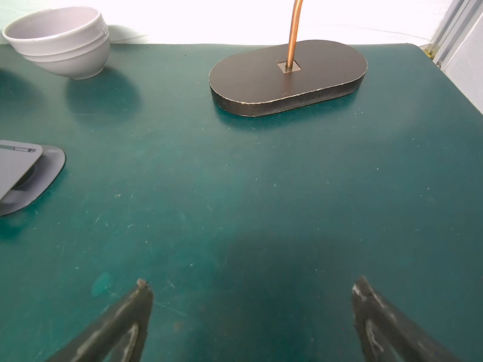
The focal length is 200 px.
Question: Is the jewellery stand stem at <292, 31> less than 0.51 m from the gripper's fingertips?
A: No B: Yes
Answer: B

